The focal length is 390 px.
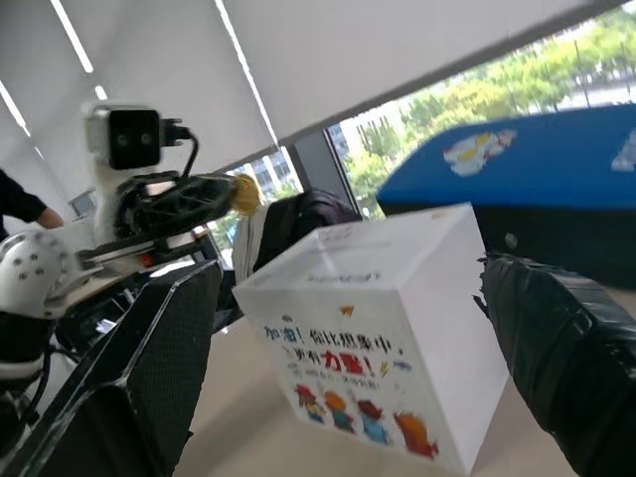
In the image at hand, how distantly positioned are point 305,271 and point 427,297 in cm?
9.8

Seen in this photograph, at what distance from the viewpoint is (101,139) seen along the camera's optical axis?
25.1 centimetres

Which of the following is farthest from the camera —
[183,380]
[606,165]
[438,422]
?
[606,165]

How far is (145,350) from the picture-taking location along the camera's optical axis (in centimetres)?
6.3

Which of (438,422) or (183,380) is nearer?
(183,380)

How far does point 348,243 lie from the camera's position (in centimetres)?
30.8

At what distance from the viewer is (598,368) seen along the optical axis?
0.200 feet

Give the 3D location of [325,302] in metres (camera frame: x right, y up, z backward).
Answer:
(0.009, -0.041, -0.252)

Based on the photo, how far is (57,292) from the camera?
31.0 centimetres

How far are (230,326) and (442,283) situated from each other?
1.625ft

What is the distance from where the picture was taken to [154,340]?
6.5 centimetres

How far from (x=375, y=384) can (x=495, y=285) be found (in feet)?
0.590

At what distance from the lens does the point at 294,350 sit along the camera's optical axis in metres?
0.303

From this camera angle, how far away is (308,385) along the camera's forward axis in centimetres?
31.1

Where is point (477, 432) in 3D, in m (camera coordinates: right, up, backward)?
(0.106, -0.124, -0.247)

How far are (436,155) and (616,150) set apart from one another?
21.5 centimetres

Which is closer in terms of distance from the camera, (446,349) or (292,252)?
(446,349)

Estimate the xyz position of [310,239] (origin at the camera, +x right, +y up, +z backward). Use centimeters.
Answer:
(0.0, -0.1, -36.3)

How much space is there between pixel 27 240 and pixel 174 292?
0.301 meters

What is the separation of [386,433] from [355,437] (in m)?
0.038

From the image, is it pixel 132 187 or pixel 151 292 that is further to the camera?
pixel 132 187

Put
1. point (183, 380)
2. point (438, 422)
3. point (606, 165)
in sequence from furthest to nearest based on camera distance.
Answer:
point (606, 165) > point (438, 422) > point (183, 380)

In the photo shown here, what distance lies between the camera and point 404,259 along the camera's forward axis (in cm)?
23.4
